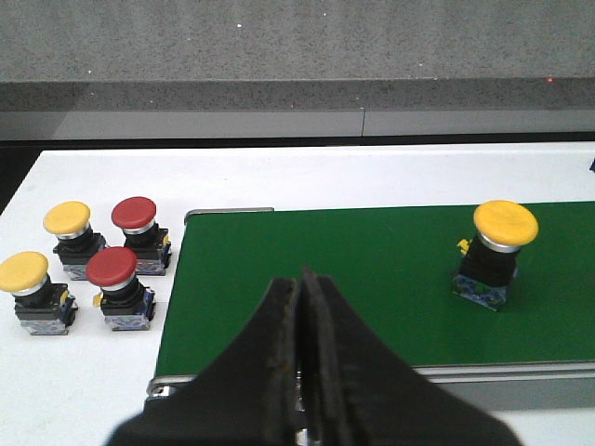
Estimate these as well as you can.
### i need the depth for point [293, 284]
In cm, please.
11.0cm

### Give the pixel coordinates of a yellow button. If it isn't there, say "absent".
[499, 252]

### Say which is more distant from the camera: point [94, 223] or point [564, 31].
point [564, 31]

